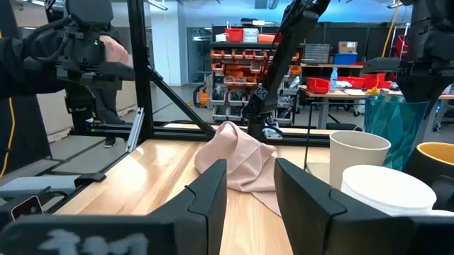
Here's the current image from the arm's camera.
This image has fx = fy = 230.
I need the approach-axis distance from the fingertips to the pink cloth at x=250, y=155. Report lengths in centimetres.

35.1

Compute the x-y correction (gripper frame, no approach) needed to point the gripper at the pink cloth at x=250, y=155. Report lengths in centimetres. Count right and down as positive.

[3.7, 17.6]

